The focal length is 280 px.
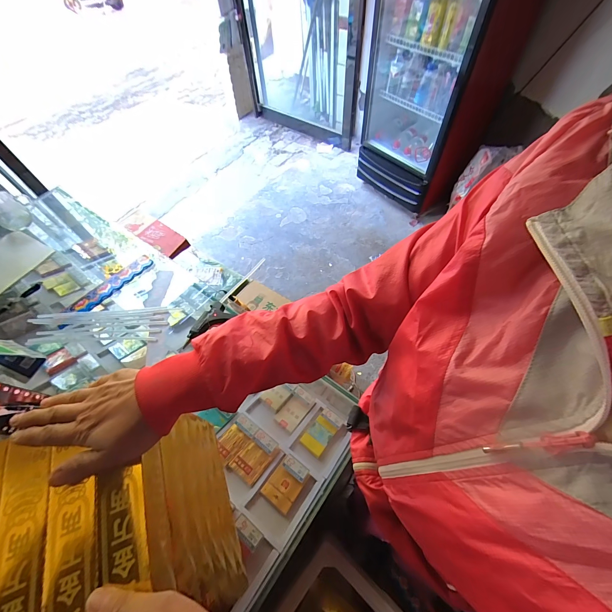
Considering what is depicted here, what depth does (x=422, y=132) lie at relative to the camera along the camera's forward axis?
5.836 ft

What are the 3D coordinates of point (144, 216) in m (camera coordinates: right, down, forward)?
(-0.652, -0.363, 1.145)

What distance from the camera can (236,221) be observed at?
187.7cm

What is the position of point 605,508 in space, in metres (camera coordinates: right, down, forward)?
(0.154, 0.104, 0.145)

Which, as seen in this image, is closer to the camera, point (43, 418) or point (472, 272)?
point (472, 272)

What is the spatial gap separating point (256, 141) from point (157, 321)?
2187 mm

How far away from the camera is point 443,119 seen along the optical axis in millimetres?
1507

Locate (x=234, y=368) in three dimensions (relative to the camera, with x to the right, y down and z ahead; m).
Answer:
(-0.067, 0.058, 0.264)

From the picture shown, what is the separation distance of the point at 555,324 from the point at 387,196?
2051 millimetres

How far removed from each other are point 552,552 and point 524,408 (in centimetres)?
7.7

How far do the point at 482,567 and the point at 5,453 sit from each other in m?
0.421

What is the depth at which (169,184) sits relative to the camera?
6.601 feet

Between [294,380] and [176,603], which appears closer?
[176,603]

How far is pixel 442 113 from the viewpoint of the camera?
1.547m

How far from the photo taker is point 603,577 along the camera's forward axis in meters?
0.144

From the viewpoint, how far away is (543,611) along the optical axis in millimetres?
159

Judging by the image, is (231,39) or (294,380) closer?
(294,380)

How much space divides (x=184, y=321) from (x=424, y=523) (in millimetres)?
745

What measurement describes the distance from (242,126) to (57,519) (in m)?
2.841

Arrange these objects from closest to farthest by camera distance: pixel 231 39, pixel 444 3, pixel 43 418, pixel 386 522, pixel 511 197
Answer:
pixel 511 197 < pixel 43 418 < pixel 386 522 < pixel 444 3 < pixel 231 39

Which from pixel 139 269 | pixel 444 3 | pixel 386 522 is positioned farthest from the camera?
pixel 444 3

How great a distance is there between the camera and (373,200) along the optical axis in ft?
6.582

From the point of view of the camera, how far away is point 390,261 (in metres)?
0.298
